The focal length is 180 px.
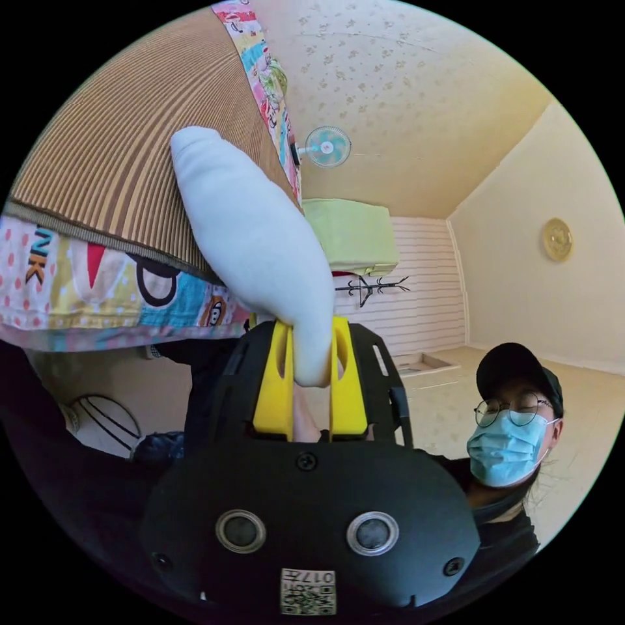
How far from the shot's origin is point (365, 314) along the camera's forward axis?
343.9 cm

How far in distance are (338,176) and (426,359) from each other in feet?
11.380

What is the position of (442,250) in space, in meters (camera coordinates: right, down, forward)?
(2.740, -1.508, 3.249)

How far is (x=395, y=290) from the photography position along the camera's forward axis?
336.3cm

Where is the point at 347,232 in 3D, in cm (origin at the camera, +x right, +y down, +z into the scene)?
(51.7, -145.4, 280.9)

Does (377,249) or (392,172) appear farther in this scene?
(377,249)

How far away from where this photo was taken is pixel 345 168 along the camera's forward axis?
82.63 inches

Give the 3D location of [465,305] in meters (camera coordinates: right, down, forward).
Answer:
(3.193, -0.318, 3.125)

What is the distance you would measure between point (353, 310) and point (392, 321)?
79.6 centimetres

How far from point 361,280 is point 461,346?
103.25 inches

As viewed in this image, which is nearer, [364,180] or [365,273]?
[364,180]

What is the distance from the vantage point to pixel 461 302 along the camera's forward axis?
317.9 cm

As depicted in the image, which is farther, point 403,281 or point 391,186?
point 403,281

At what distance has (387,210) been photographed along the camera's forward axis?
2.967 metres

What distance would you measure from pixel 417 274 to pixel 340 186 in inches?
88.00

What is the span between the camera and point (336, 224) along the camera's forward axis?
9.114ft

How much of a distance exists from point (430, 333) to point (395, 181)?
288.1cm

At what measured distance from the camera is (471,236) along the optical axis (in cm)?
261.2

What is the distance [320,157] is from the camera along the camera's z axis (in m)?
1.583

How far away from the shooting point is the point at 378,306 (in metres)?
3.402

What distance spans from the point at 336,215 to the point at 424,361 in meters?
3.102
